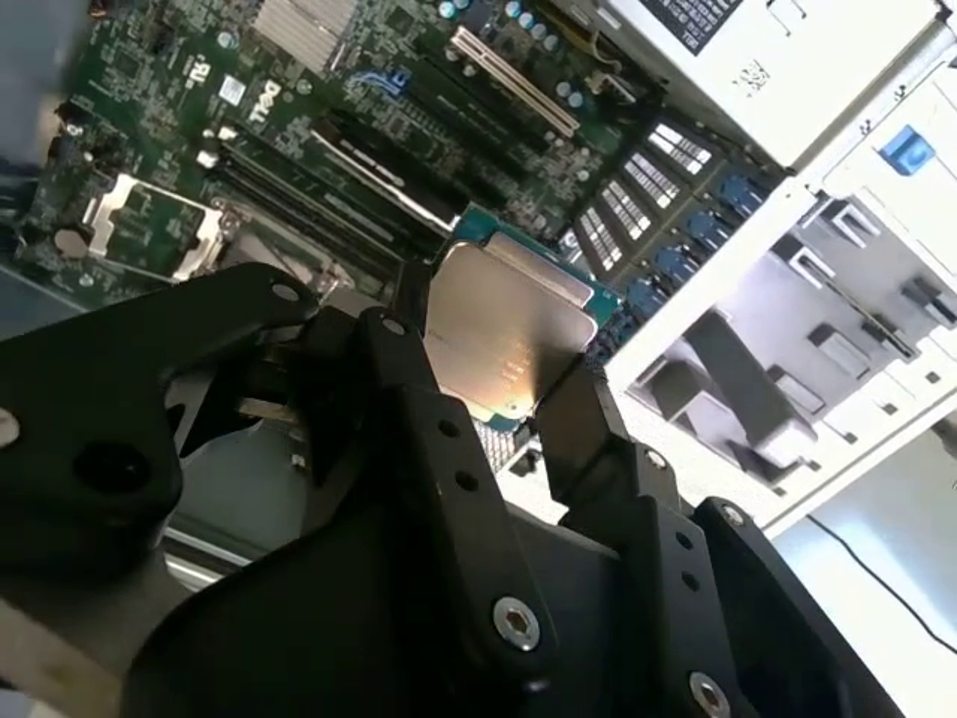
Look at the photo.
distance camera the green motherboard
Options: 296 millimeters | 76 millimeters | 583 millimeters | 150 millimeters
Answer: 296 millimeters
